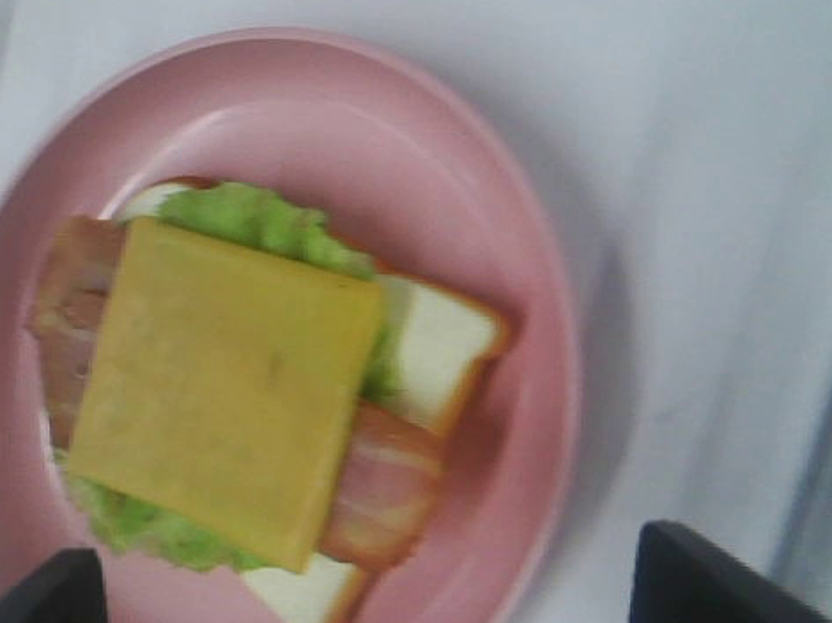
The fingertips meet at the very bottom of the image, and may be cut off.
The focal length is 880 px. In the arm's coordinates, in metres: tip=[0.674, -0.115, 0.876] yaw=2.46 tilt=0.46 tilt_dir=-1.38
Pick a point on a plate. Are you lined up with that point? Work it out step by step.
Plate: pixel (310, 114)
Going straight down, the gripper lands at: (509, 450)
Error right in the image ≈ -0.063 m
Error up in the image ≈ 0.097 m
Image right, in the arm's axes = (cos(yaw), sin(yaw)) = (cos(2.46), sin(2.46)) = (-0.777, 0.630)
Image up, in the arm's axes = (-sin(yaw), cos(yaw)) = (-0.630, -0.777)
Move = error right × image right + error up × image up = -0.063 × (-0.777, 0.630) + 0.097 × (-0.630, -0.777) = (-0.012, -0.115) m
Goal = tip + move = (0.674, -0.115) + (-0.012, -0.115) = (0.662, -0.230) m
Distance to move = √((-0.012)² + (-0.115)²) = 0.116 m
Lined up (within 0.02 m)? 0.116 ≥ 0.02, so no
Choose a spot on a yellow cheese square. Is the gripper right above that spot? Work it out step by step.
Yellow cheese square: pixel (232, 356)
Going straight down, the gripper lands at: (509, 450)
Error right in the image ≈ -0.071 m
Error up in the image ≈ 0.026 m
Image right, in the arm's axes = (cos(yaw), sin(yaw)) = (cos(2.46), sin(2.46)) = (-0.777, 0.630)
Image up, in the arm's axes = (-sin(yaw), cos(yaw)) = (-0.630, -0.777)
Move = error right × image right + error up × image up = -0.071 × (-0.777, 0.630) + 0.026 × (-0.630, -0.777) = (0.039, -0.065) m
Goal = tip + move = (0.674, -0.115) + (0.039, -0.065) = (0.713, -0.180) m
Distance to move = √(0.039² + (-0.065)²) = 0.076 m
Lined up (within 0.02 m)? 0.076 ≥ 0.02, so no
